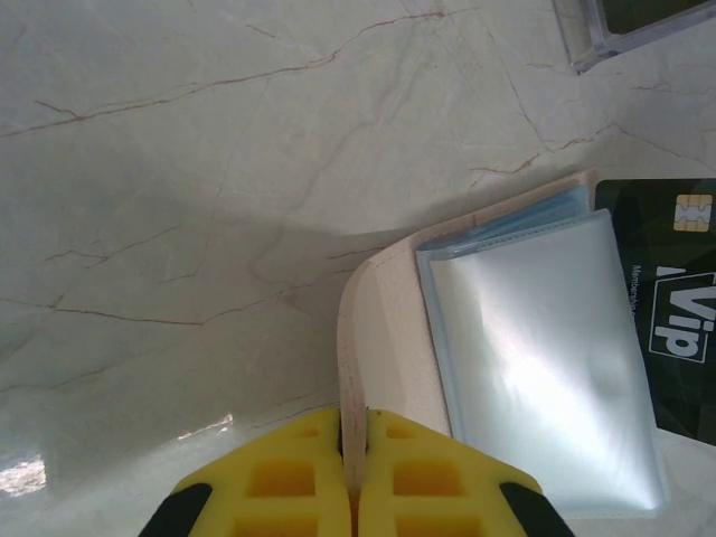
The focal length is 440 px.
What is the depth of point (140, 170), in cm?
9.5
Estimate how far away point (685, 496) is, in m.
0.225
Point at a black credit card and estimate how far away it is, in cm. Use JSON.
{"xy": [665, 226], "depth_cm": 13.4}
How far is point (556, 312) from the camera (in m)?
0.127
